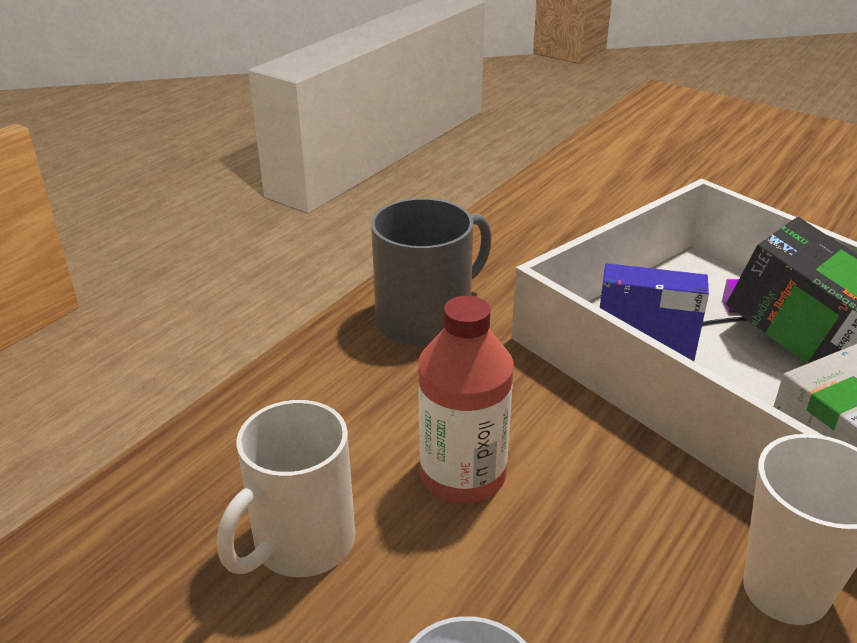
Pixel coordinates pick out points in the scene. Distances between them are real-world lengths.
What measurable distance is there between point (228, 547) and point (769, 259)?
0.483 meters

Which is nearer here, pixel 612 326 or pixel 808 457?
pixel 808 457

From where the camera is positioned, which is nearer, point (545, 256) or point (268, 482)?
point (268, 482)

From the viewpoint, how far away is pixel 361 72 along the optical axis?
239.6cm

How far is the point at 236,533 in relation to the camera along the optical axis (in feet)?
1.982

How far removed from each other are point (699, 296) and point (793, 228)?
11.9cm

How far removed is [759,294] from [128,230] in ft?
6.396

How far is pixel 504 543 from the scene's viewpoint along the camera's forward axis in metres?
0.596

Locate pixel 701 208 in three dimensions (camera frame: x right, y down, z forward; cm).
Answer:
(27.5, -11.4, 88.2)

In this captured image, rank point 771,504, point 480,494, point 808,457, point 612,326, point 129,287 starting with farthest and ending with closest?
point 129,287 > point 612,326 > point 480,494 > point 808,457 > point 771,504

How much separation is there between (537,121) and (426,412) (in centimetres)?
248.0

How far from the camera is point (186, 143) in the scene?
2805 mm

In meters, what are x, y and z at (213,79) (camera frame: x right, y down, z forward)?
(-0.804, -0.903, 3.271)

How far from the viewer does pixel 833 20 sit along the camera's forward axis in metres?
3.651

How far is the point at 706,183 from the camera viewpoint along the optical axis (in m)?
0.870

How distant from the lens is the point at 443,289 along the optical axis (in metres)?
0.748

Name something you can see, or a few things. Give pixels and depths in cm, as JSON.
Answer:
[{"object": "bottle", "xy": [464, 405], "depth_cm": 57.2}]

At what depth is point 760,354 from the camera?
29.98 inches
